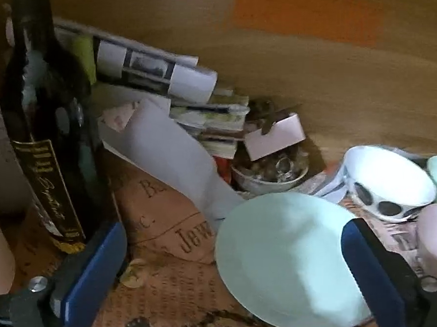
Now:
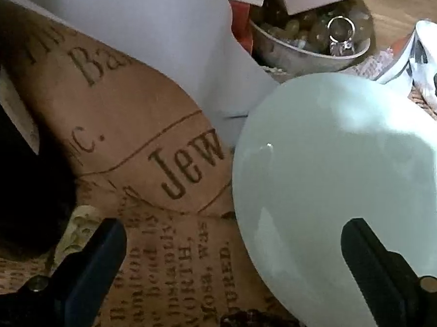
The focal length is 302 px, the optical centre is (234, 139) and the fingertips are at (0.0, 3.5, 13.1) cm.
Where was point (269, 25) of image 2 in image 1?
[242, 167]
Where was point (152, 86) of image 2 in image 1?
[178, 199]
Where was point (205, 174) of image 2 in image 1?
[202, 242]
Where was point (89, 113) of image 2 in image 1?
[148, 210]
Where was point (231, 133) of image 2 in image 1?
[215, 225]
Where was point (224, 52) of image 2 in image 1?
[213, 184]
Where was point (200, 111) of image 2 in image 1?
[200, 212]
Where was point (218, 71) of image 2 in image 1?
[210, 194]
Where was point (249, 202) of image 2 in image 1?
[223, 255]
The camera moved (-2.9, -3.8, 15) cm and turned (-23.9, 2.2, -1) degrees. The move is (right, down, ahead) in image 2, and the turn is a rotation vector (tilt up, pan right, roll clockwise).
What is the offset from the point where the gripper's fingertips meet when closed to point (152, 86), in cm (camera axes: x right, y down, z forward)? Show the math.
Match in image 1: (178, 199)
Lens distortion: too large to triangulate
Depth by eye ≈ 11.8 cm
Right of the camera ≈ -3.3 cm
Down from the camera ≈ -2.2 cm
Offset = (right, down, depth) − fingertips = (-3.3, -2.2, 11.8) − (0.0, 3.5, 13.1) = (-3.3, -5.7, -1.3) cm
Between the fingers? no
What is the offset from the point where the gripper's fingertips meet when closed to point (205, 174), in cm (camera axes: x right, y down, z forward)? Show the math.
Match in image 1: (202, 242)
Lens distortion: too large to triangulate
Depth by eye ≈ 13.7 cm
Right of the camera = (x − centre x) × depth / focal length = (205 − 234) × 13.7 / 302 = -1.3 cm
Down from the camera = (y − centre y) × depth / focal length = (174 − 139) × 13.7 / 302 = 1.6 cm
Offset = (right, down, depth) − fingertips = (-1.3, 1.6, 13.7) − (0.0, 3.5, 13.1) = (-1.3, -1.9, 0.6) cm
Between the fingers? maybe
